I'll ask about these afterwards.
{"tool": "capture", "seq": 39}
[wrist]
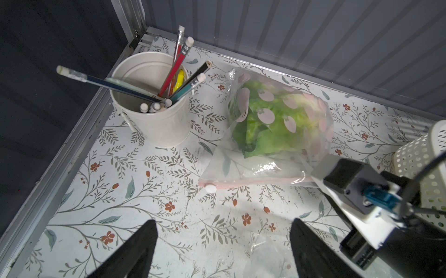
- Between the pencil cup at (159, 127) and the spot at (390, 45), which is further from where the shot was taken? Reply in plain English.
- That's the spot at (390, 45).
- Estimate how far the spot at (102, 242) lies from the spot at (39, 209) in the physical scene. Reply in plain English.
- Best guess: 104 mm.
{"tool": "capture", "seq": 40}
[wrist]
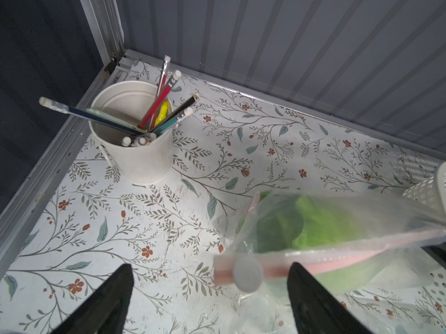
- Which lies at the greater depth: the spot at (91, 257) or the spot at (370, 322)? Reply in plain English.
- The spot at (370, 322) lies farther out.
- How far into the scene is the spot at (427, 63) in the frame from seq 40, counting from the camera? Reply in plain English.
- It's roughly 361 mm from the lens.
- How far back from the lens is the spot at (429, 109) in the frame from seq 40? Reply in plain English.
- Around 436 mm.
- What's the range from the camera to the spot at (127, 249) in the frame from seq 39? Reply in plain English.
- I'd estimate 70 mm.
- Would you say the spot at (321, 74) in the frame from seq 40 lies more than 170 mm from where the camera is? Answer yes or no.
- Yes.
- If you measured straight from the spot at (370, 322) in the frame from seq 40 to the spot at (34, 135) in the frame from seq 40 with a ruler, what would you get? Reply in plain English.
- ~599 mm
